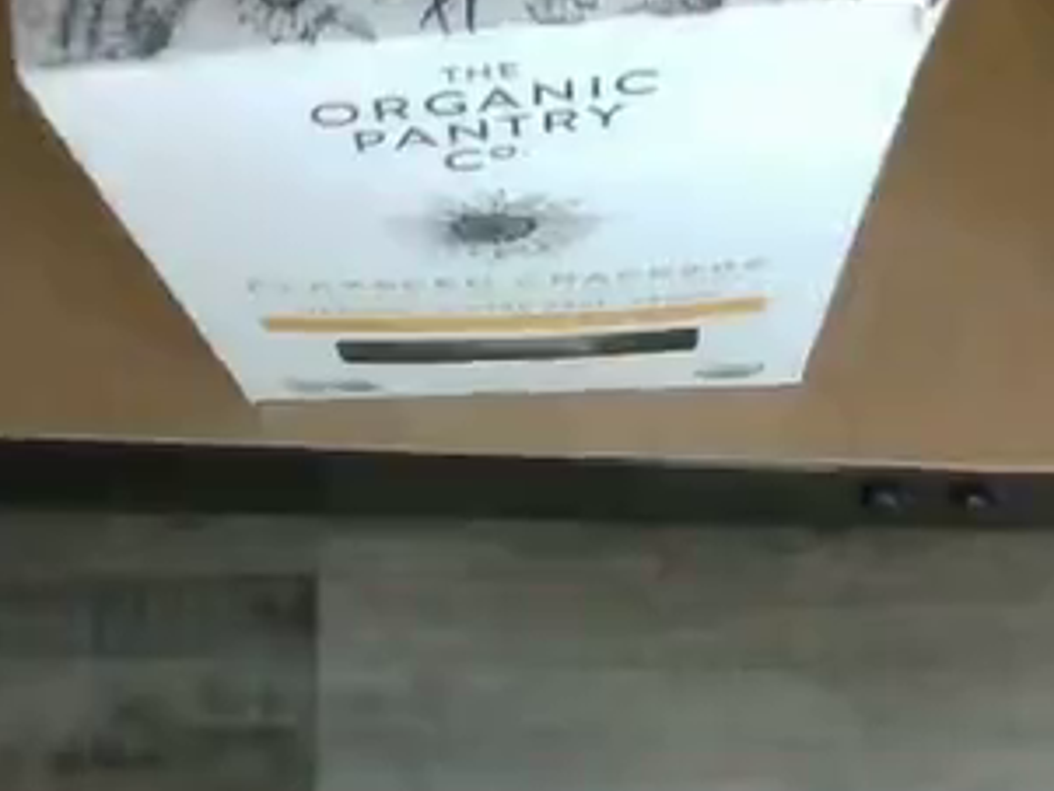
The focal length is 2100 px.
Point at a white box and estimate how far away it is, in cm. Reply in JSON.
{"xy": [495, 96], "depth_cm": 29.0}
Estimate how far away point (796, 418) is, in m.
0.455
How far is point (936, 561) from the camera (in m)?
0.524
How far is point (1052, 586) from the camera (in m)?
0.523
